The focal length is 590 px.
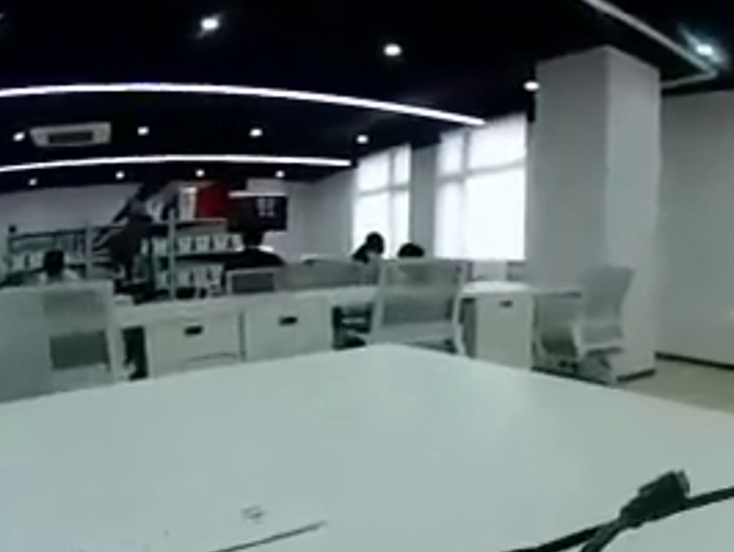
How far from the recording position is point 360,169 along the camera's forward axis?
6481 millimetres

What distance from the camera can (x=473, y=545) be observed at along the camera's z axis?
0.301m

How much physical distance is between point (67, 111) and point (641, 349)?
5.957 m

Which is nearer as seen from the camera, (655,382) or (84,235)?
(655,382)

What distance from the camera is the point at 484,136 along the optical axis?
598.0 centimetres

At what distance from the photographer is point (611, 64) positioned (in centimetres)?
394.1

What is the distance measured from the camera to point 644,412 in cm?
54.9

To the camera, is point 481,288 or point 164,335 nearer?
point 164,335

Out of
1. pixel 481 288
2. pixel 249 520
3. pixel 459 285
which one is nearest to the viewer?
pixel 249 520

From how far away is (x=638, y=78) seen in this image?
13.418 ft

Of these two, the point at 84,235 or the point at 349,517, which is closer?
the point at 349,517

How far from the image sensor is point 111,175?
6.377 meters

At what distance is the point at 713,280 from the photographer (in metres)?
4.337

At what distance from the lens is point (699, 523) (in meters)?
0.292

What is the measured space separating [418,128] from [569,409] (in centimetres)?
591.3

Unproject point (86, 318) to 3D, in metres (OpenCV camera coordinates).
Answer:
(-1.015, 0.101, 1.917)

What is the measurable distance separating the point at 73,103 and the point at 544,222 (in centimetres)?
470.0

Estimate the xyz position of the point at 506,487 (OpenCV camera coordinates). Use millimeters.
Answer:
(96, 149, 384)

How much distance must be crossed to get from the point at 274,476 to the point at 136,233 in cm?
557.4

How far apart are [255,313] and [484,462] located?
1983mm

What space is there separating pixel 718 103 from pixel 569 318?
9.633ft

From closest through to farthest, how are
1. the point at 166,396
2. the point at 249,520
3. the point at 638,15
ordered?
the point at 249,520 → the point at 166,396 → the point at 638,15

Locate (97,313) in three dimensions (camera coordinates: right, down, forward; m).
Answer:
(-0.972, 0.086, 1.927)
